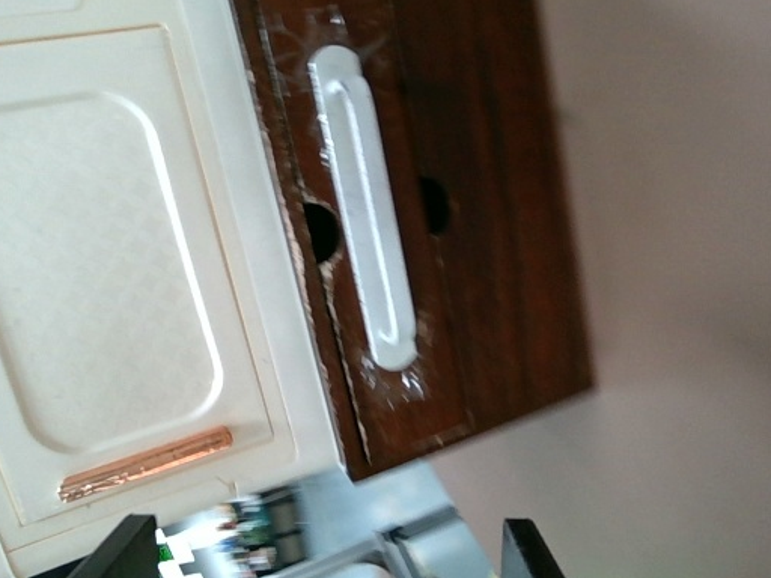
> The long white bar handle length?
21 centimeters
> The long white bar handle — how wide is it in reality?
3 centimeters
